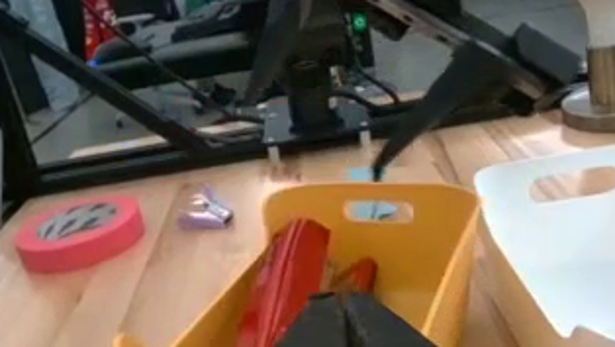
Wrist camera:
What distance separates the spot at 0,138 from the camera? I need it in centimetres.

From where the picture was taken, the spot at 0,138 is about 70.2 cm away.

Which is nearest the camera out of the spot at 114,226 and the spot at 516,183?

The nearer to the camera, of the spot at 114,226 and the spot at 516,183, is the spot at 516,183.

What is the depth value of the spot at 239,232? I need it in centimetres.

The camera is separated from the spot at 239,232 by 56.1 cm.

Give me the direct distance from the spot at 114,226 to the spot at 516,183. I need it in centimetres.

The spot at 516,183 lies at a distance from the spot at 114,226 of about 34.2 cm.

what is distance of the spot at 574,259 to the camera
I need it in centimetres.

Relative to the camera, the spot at 574,259 sits at a depth of 41.2 cm.

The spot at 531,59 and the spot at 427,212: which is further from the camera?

Comparing the spot at 531,59 with the spot at 427,212, the object at greater depth is the spot at 427,212.

